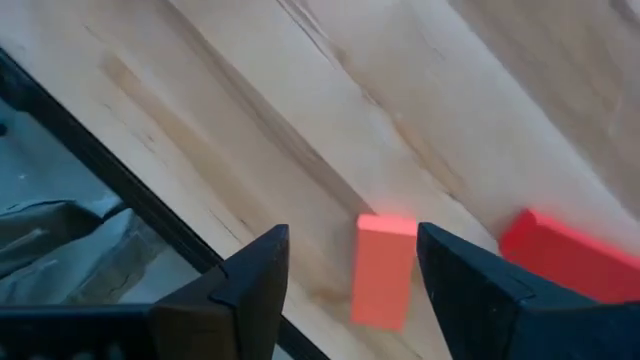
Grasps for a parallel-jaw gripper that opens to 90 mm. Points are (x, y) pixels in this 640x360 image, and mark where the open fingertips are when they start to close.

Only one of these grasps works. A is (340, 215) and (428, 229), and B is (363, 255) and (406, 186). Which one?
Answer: A

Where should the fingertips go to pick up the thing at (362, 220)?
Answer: [[335, 264], [430, 274]]

